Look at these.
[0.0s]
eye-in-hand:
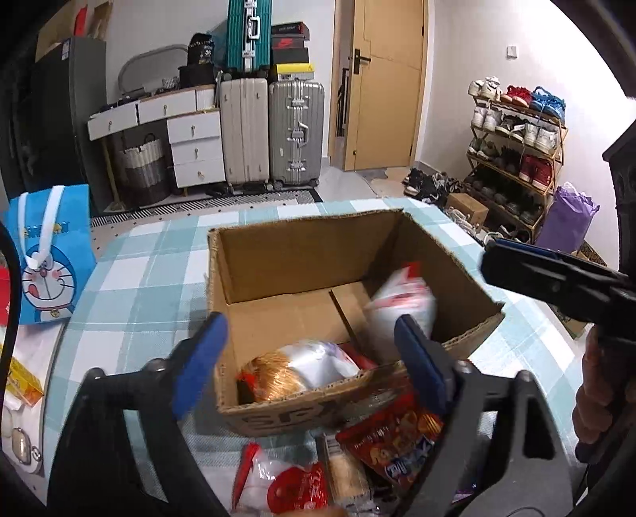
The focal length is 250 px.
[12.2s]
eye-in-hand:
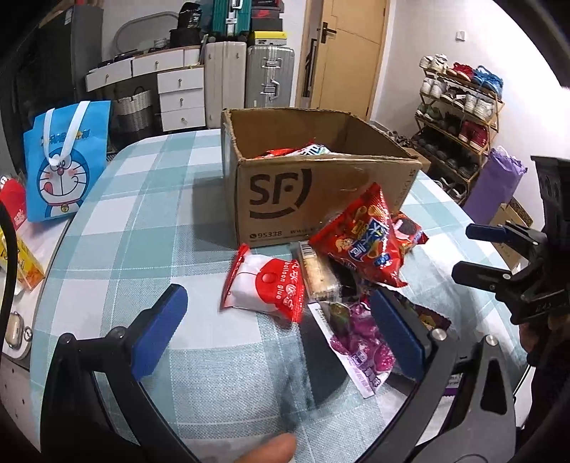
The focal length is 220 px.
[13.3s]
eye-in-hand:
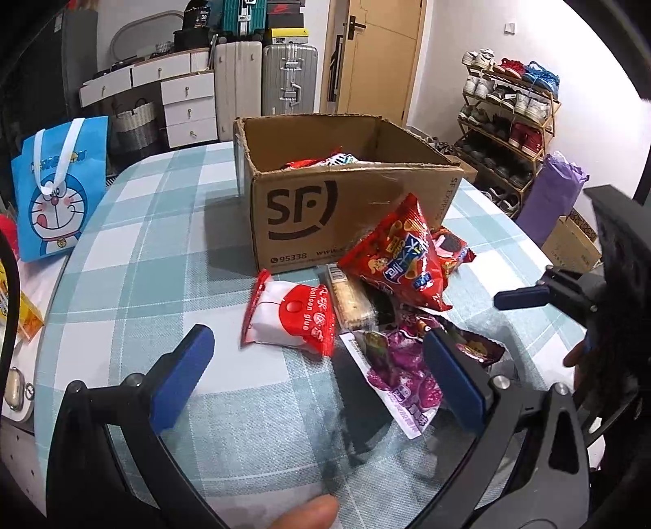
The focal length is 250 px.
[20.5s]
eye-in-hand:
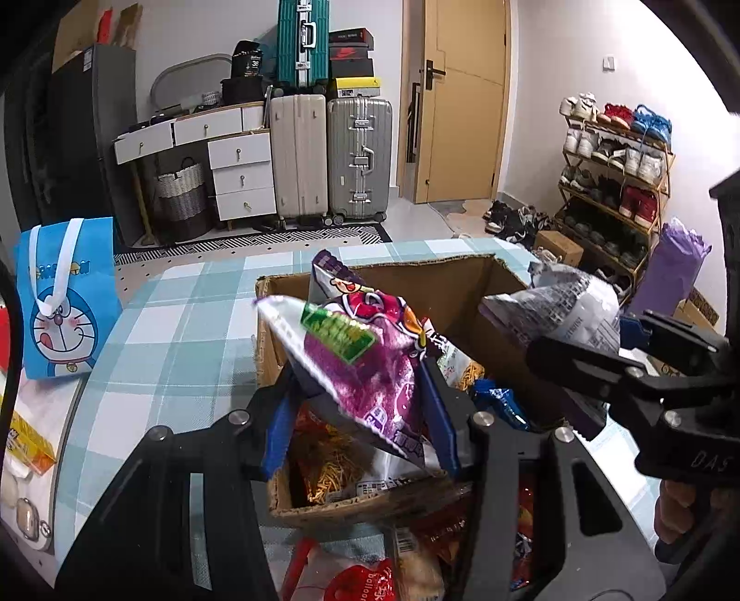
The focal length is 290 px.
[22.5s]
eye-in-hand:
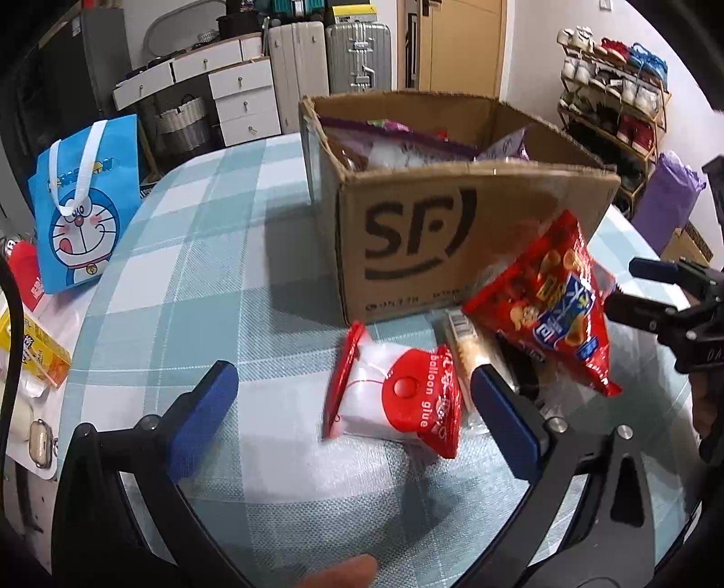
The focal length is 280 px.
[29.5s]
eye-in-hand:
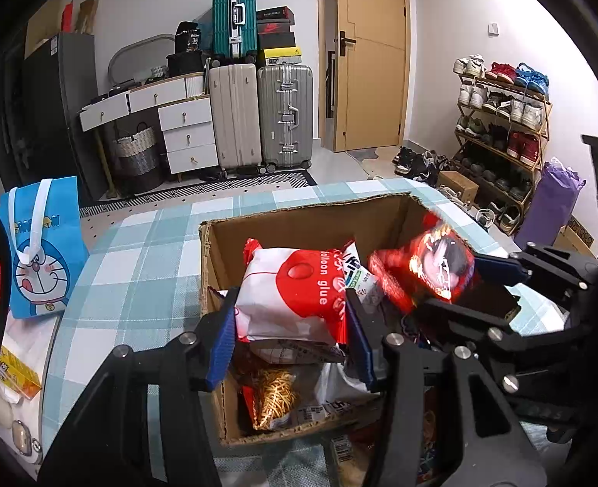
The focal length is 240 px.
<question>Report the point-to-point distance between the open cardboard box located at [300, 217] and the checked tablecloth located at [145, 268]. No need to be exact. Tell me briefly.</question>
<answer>Approximately 31 centimetres.</answer>
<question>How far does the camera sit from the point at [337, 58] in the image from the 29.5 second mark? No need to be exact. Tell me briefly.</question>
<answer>About 188 centimetres from the camera.</answer>
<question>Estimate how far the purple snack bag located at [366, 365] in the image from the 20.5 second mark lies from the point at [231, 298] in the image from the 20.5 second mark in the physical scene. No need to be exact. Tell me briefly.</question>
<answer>It's about 42 centimetres.</answer>
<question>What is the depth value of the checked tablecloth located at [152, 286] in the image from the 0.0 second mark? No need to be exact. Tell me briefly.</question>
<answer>I'd estimate 37 centimetres.</answer>
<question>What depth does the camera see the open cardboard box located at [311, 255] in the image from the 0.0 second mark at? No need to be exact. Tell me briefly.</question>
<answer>The depth is 32 centimetres.</answer>
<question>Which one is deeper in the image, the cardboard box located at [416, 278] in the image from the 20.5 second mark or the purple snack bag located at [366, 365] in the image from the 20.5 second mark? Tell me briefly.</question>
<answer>The cardboard box lies farther out.</answer>
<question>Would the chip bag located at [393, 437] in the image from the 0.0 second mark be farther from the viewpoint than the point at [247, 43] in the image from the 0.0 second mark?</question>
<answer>no</answer>
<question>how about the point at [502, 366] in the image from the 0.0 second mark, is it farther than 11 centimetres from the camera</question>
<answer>yes</answer>
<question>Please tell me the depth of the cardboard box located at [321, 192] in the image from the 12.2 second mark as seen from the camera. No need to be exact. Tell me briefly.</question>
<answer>Roughly 25 centimetres.</answer>
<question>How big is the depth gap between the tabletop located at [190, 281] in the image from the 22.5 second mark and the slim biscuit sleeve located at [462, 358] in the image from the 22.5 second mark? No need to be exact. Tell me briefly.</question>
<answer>Approximately 8 centimetres.</answer>
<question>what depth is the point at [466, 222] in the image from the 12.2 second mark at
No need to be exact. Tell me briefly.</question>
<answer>It's 40 centimetres away.</answer>
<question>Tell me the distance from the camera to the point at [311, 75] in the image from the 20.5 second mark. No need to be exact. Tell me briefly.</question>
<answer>That's 153 centimetres.</answer>
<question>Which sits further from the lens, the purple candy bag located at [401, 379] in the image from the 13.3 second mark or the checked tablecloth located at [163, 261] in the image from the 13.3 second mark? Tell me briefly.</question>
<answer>The checked tablecloth is further.</answer>
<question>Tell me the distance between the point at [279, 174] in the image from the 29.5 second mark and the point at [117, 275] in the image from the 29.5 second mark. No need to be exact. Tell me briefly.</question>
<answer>The distance is about 186 centimetres.</answer>
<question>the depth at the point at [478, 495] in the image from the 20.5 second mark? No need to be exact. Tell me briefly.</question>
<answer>5 centimetres.</answer>
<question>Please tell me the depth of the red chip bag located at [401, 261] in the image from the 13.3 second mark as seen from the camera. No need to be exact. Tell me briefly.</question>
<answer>That's 23 centimetres.</answer>
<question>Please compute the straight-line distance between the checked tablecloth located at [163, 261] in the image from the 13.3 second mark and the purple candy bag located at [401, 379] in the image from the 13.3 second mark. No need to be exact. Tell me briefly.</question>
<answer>The distance is about 31 centimetres.</answer>
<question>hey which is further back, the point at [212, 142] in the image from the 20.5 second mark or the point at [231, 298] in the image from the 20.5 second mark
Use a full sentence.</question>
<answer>I think the point at [212, 142] in the image from the 20.5 second mark.</answer>
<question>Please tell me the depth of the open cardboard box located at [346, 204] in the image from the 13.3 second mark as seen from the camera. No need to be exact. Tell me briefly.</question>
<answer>That's 25 centimetres.</answer>
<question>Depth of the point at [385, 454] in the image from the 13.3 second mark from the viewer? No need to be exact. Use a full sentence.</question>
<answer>The camera is 16 centimetres from the point at [385, 454] in the image from the 13.3 second mark.</answer>
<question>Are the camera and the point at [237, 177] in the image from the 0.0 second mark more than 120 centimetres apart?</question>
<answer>yes</answer>
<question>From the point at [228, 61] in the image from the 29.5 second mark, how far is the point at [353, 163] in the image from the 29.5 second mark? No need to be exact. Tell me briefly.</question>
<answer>approx 154 centimetres</answer>
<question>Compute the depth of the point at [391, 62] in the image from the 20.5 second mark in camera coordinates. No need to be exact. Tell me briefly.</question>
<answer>190 centimetres, roughly.</answer>
